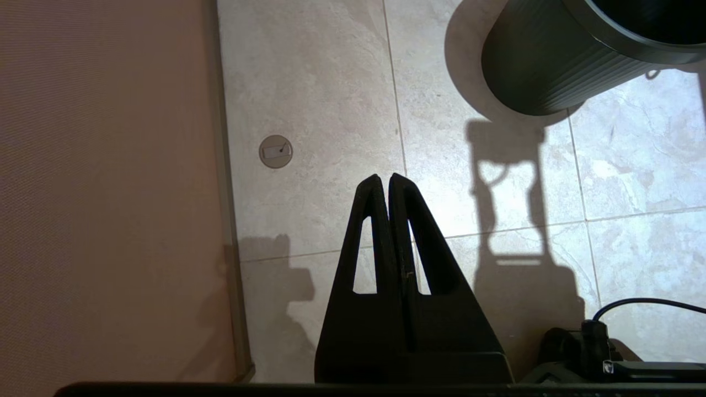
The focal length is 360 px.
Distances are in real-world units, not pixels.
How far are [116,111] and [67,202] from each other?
10.8cm

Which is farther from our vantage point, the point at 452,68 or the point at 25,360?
the point at 452,68

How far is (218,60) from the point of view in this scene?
61.8 cm

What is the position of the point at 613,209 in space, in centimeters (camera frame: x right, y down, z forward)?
(47.3, 0.9, 61.6)

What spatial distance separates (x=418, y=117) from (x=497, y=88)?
0.143m

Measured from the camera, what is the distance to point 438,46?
0.642 m

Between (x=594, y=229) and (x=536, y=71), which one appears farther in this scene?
(x=594, y=229)

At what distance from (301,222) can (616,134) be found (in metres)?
0.584

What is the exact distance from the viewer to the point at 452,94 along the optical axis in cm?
63.5

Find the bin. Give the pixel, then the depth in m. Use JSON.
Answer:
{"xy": [546, 66], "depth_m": 0.474}

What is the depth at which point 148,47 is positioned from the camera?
0.396m

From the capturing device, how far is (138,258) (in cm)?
34.4

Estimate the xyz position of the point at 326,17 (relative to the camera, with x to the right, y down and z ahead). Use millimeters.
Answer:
(-35, -339, 645)

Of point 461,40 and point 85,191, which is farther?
point 461,40

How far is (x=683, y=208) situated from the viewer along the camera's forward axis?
2.019 feet

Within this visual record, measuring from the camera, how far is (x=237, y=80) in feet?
2.085

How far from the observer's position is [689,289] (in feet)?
1.985

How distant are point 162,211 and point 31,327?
0.181 meters
